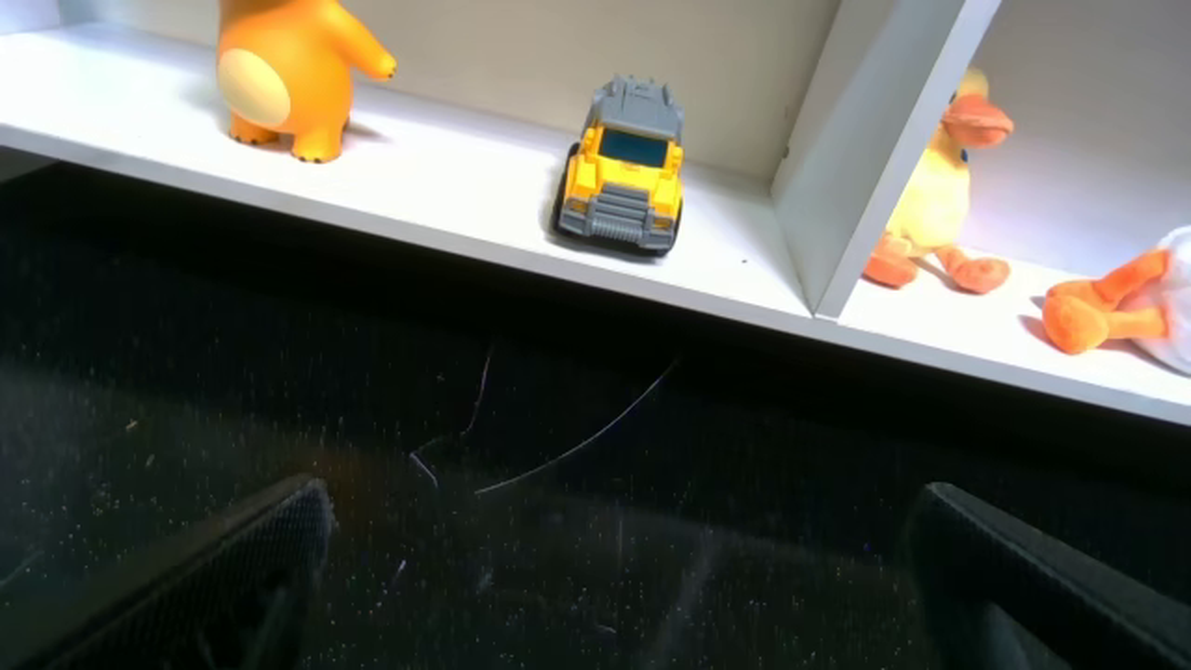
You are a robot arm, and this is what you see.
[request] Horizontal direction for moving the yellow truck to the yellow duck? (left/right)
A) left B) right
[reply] B)
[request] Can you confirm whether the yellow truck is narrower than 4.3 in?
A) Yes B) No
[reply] A)
